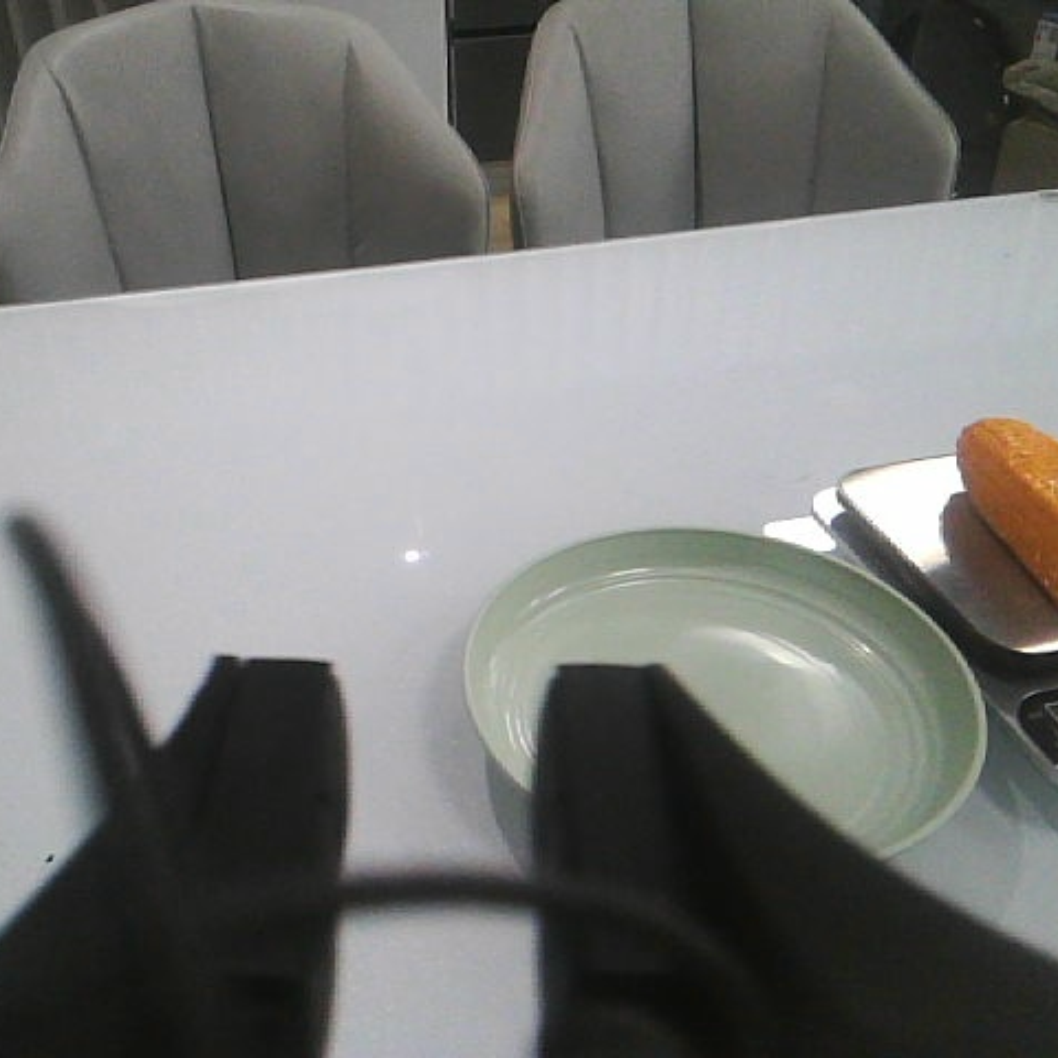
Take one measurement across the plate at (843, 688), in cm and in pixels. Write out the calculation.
Real size ≈ 19.7 cm
Edge pixels: (472, 631), (983, 726)
Apparent size = √((983 - 472)² + (726 - 631)²) = 520 px
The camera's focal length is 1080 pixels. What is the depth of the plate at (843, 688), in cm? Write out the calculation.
Distance from the camera = focal length · real size / apparent size = 1080 · 19.7 / 520 = 40.9 cm
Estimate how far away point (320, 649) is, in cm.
49.5
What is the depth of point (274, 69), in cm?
110.7
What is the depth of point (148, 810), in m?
0.088
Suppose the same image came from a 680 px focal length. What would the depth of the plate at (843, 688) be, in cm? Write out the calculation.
Distance from the camera = focal length · real size / apparent size = 680 · 19.7 / 520 = 25.8 cm
